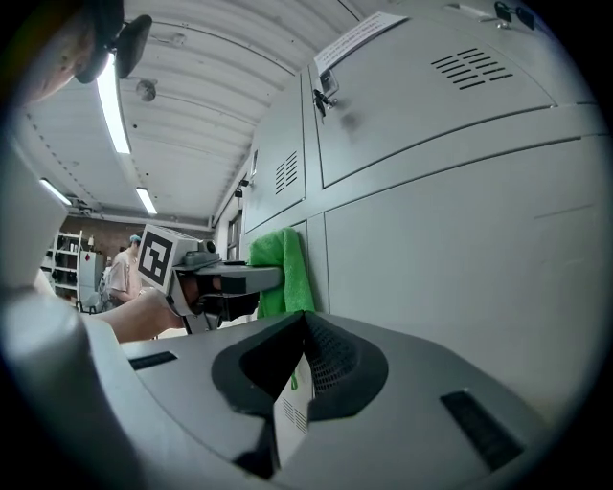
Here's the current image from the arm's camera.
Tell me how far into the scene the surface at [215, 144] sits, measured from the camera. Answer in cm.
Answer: 153.7
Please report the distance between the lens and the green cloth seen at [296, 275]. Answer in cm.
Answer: 16.2
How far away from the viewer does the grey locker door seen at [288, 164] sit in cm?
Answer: 24.2
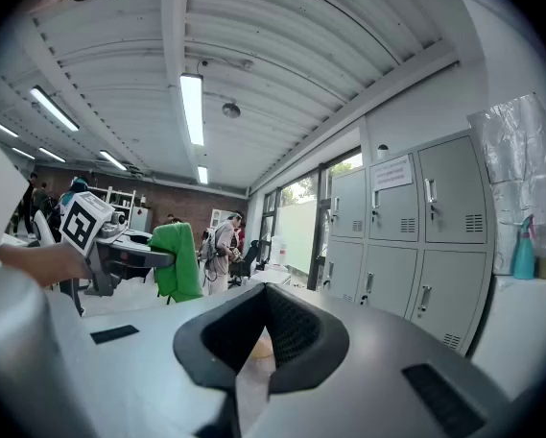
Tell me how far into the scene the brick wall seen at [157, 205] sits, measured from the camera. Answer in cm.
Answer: 401.2
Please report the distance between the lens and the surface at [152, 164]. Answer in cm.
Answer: 339.5
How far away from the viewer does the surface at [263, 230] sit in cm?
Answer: 439.2
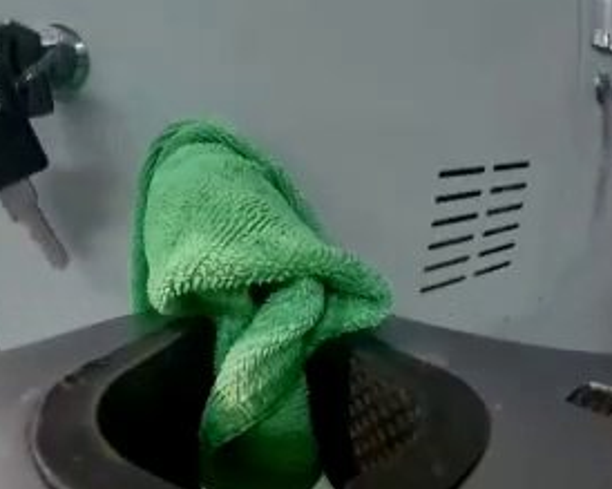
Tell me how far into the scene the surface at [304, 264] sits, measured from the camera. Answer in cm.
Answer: 8.7
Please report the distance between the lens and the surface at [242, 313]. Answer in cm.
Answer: 9.6
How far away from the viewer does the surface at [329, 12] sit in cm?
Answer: 13.3
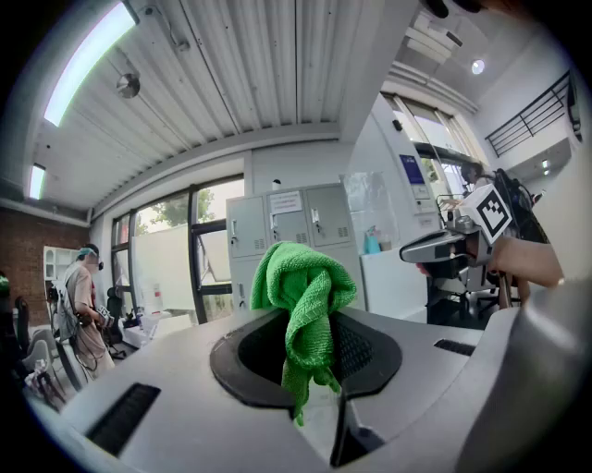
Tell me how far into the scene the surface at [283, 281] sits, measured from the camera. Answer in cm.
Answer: 9.9
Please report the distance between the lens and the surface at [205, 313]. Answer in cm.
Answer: 159.9
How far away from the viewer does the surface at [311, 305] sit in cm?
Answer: 8.7
